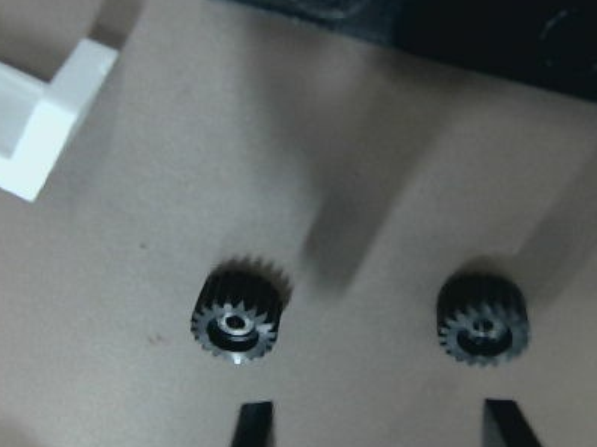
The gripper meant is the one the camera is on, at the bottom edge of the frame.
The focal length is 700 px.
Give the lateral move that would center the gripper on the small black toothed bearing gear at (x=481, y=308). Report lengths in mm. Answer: Right 25mm.
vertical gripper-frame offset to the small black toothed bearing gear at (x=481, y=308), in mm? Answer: Up 29mm.
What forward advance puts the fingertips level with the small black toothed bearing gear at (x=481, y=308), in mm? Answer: About 6mm.
